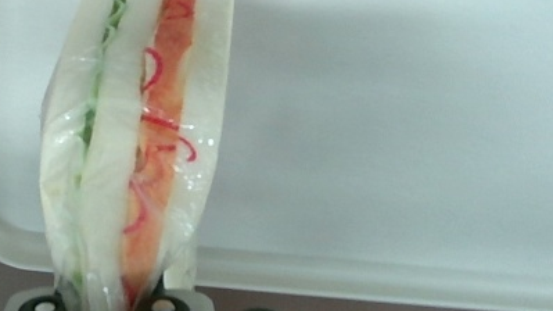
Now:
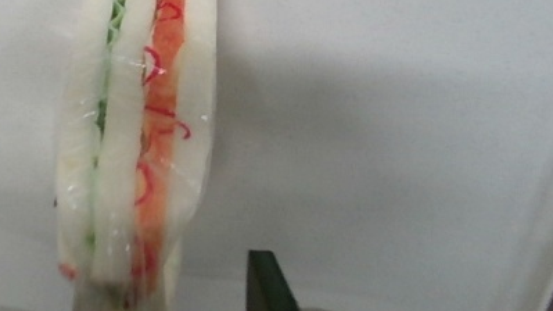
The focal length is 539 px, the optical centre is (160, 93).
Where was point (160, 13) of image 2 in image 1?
moved
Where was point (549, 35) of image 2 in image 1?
out of view
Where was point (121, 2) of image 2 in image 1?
moved
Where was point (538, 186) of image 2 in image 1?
out of view
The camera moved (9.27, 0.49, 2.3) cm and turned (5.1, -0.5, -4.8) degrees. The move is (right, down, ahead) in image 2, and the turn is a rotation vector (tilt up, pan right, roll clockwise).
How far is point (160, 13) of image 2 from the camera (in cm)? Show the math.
Same point in image 1: it moved, so can't triangulate
Depth by eye ≈ 18.8 cm
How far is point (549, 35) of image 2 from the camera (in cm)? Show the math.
Same point in image 1: out of view, so can't triangulate
Depth by eye ≈ 22.4 cm
